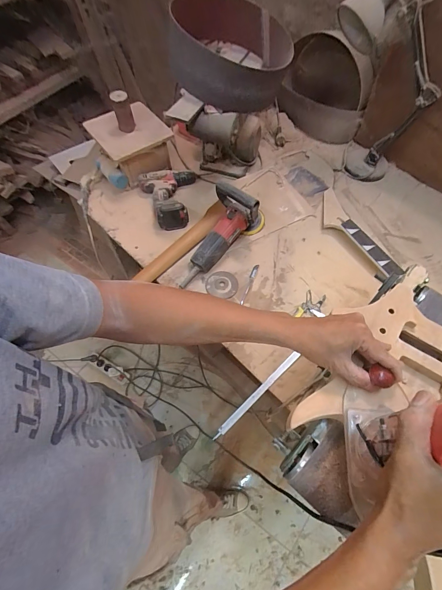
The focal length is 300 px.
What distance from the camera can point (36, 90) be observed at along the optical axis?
1636mm

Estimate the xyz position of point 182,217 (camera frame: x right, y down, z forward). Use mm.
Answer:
(-106, -218, 895)

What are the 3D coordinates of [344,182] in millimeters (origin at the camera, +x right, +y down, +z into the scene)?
(421, -373, 1013)

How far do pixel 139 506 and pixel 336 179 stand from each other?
1.049m

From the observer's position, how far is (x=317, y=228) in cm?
90.6

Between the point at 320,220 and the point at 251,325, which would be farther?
the point at 320,220

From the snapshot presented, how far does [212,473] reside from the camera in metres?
1.199

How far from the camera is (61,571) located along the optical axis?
0.244m

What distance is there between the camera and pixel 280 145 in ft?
3.621

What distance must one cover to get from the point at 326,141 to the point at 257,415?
1.114m

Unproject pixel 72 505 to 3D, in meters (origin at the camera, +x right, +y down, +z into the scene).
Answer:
(-0.143, 0.206, 0.281)

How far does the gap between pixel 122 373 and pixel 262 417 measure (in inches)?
26.16

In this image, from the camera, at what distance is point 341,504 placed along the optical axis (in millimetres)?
344

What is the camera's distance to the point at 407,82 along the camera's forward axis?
865 mm

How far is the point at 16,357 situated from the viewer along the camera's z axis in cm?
27.1

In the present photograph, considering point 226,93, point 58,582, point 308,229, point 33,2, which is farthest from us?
point 33,2

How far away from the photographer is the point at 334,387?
15.04 inches

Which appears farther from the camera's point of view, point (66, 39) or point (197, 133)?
point (66, 39)

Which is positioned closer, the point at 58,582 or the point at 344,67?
the point at 58,582

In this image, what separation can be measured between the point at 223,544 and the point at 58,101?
2.292 meters

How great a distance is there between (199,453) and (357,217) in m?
1.086

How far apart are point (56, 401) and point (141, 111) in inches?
38.00

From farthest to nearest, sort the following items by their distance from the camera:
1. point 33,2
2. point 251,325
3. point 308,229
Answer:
point 33,2, point 308,229, point 251,325
